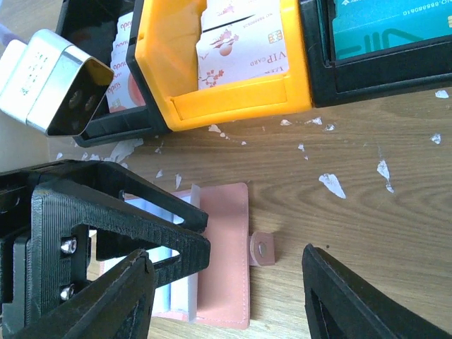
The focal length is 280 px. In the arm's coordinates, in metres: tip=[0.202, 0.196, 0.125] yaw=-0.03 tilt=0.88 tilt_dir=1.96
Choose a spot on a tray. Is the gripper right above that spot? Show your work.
Tray: pixel (233, 99)
Where the gripper would land: (303, 263)
Error right in the picture ≈ -0.030 m
Error up in the picture ≈ 0.116 m
Picture right, in the arm's axes = (cos(yaw), sin(yaw)) = (cos(-0.03), sin(-0.03)) = (1.000, -0.030)
Picture up, in the arm's axes = (-sin(yaw), cos(yaw)) = (0.030, 1.000)
Move = error right * picture right + error up * picture up = -0.030 * (1.000, -0.030) + 0.116 * (0.030, 1.000) = (-0.027, 0.117) m
Target = tip + move = (0.202, 0.196) + (-0.027, 0.117) = (0.175, 0.313) m
Length of the move = sqrt((-0.027)^2 + 0.117^2) = 0.120 m
Lined up (within 0.02 m)? 0.120 >= 0.02, so no
